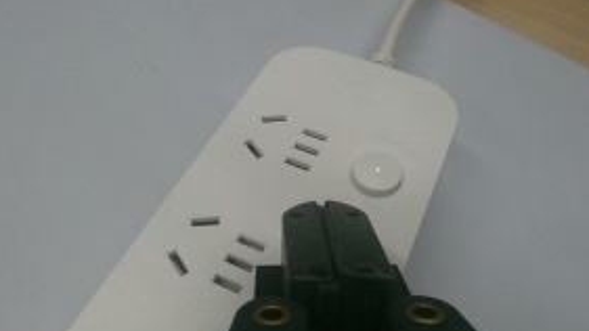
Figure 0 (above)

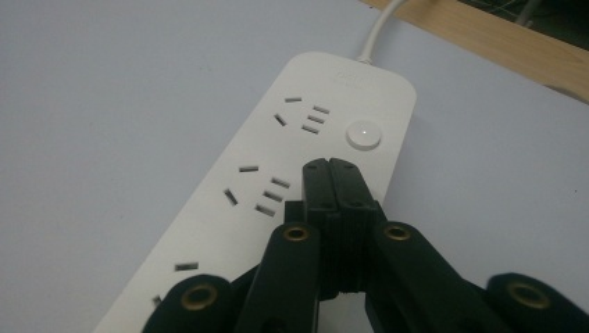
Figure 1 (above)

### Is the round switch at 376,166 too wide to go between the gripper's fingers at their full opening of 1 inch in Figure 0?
no

